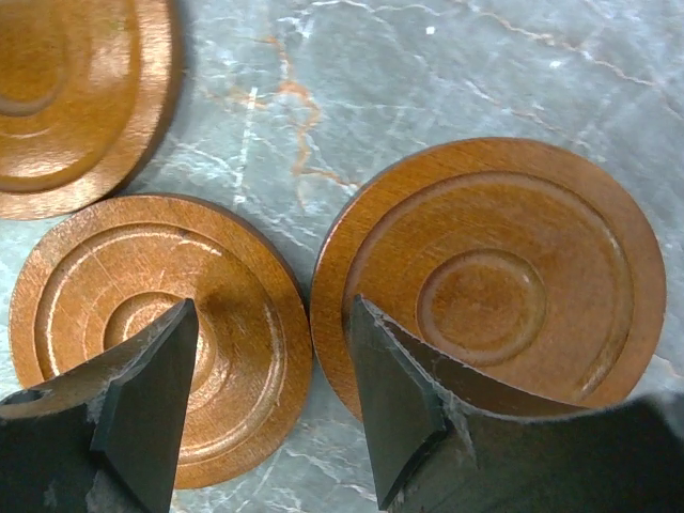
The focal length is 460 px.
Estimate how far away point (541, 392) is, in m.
0.151
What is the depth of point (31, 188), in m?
0.155
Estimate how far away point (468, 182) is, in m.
0.141
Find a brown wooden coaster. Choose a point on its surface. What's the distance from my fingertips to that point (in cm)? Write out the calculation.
Where the fingertips would meet: pixel (272, 310), depth ≈ 15.0 cm
Brown wooden coaster: pixel (492, 241), depth ≈ 14.4 cm
Forward = object depth − fingertip depth = 14.4 − 15.0 = -0.6 cm
Right of the fingertips ≈ 6.9 cm
Down from the fingertips ≈ -2.2 cm
Distance = √(forward² + right² + down²) = √((-0.6)² + 6.9² + (-2.2)²) = 7.3 cm
